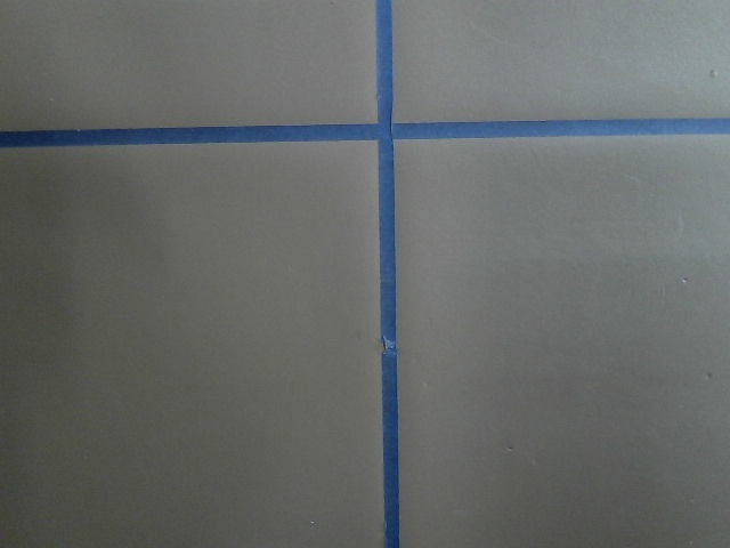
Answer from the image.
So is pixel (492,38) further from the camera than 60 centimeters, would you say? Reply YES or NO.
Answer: NO.
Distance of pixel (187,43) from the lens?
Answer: 32.4 centimeters.
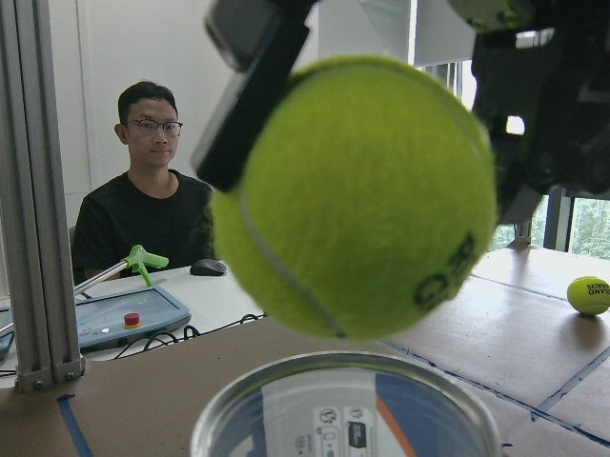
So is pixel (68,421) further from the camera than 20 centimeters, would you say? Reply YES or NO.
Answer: YES.
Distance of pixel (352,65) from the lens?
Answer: 14.4 centimeters.
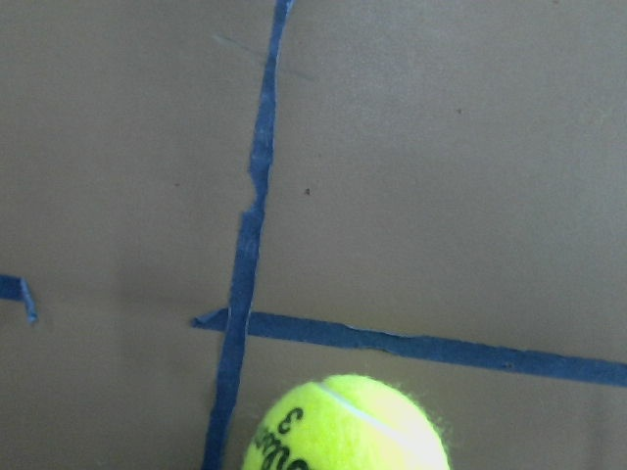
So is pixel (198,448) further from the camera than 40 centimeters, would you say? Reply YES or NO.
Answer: NO.
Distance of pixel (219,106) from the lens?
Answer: 19.6 centimeters.
